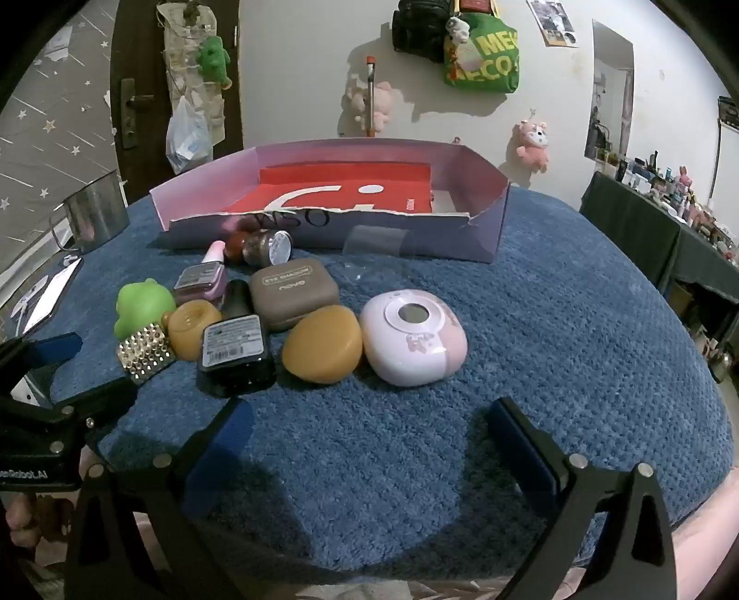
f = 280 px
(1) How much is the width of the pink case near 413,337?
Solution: About 4.4 centimetres
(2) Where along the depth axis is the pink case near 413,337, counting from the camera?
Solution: About 11.5 centimetres
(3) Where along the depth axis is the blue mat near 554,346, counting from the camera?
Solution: About 13.9 centimetres
